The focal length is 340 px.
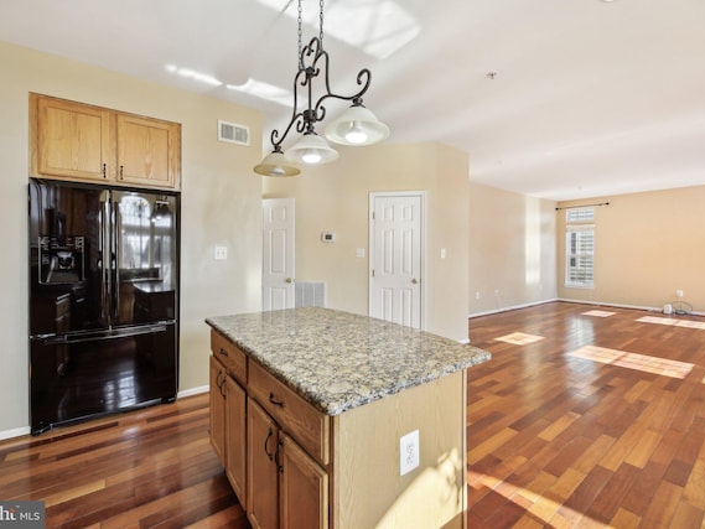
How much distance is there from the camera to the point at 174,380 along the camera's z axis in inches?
112

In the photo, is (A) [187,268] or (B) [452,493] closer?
(B) [452,493]

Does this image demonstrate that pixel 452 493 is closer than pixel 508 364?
Yes

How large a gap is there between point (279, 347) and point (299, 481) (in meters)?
0.47

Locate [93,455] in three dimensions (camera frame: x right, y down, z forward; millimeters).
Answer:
(-1596, 1177, 2120)

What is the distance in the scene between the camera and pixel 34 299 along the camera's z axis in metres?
2.31

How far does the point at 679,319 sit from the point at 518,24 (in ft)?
23.4

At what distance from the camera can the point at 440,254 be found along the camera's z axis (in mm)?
4309

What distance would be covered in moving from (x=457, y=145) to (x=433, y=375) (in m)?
3.97

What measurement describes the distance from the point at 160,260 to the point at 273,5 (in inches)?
77.6

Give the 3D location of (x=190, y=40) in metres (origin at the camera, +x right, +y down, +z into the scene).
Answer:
(-1.08, -1.50, 2.29)

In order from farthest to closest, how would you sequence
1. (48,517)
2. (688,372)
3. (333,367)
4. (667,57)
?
(688,372), (667,57), (48,517), (333,367)

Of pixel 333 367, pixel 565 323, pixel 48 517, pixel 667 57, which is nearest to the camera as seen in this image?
pixel 333 367

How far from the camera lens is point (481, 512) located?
165 cm

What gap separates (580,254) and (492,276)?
314cm

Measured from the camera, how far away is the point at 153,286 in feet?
8.93

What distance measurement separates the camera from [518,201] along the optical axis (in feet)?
25.4

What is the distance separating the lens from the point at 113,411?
260cm

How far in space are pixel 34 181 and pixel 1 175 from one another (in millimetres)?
191

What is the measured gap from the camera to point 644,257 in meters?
7.39

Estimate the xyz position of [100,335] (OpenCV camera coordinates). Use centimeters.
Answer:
(-184, 52, 252)

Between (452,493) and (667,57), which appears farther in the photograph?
(667,57)

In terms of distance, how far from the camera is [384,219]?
14.1ft
